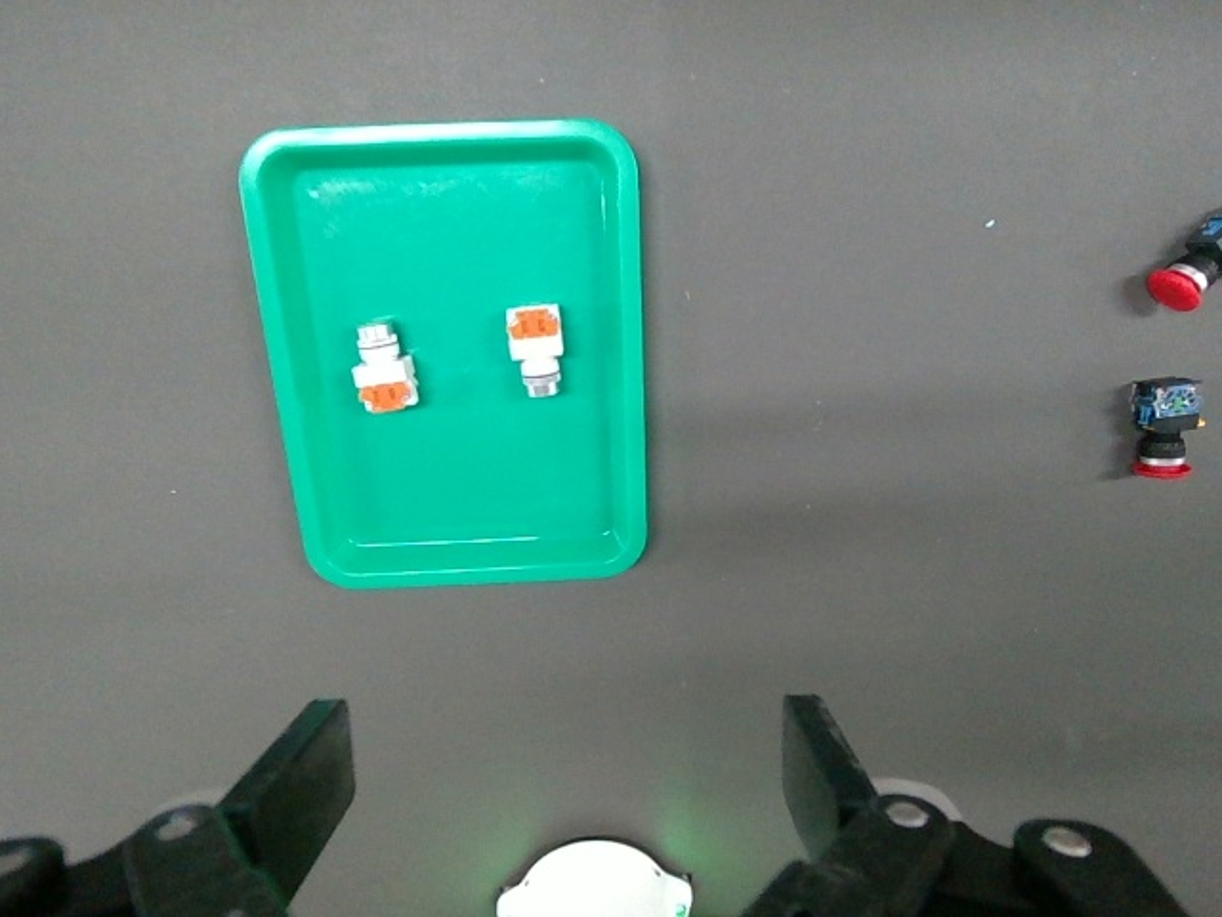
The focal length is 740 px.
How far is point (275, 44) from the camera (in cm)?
48.5
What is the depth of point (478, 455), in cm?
57.8
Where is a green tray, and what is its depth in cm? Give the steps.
Pixel: (430, 228)
Edge pixels: (437, 126), (452, 582)
Apparent size = sqrt((452 - 437)**2 + (582 - 126)**2) = 456 px
Actual size ~ 33.0 cm
Depth = focal length * actual size / apparent size = 740 * 33.0 / 456 = 53.6 cm
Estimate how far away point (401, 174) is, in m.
0.512
